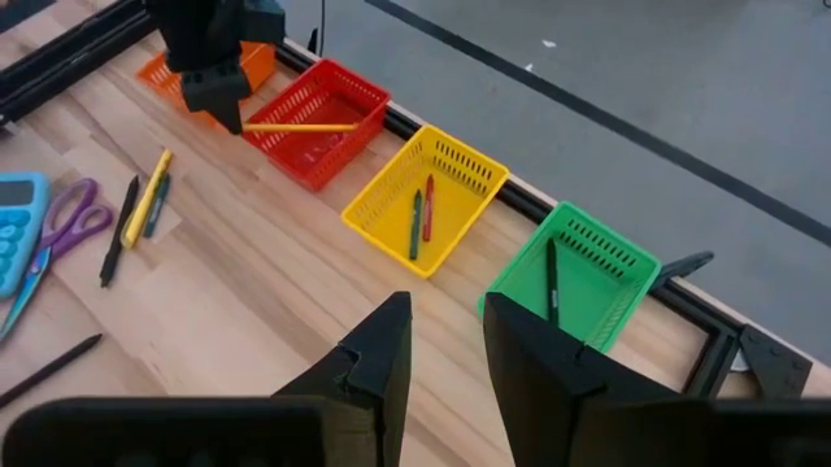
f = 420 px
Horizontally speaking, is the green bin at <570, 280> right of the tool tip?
Yes
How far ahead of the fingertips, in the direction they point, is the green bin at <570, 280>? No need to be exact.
31 cm or so.
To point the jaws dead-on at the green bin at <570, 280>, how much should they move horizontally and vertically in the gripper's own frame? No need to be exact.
Move 16 cm right and 15 cm down.
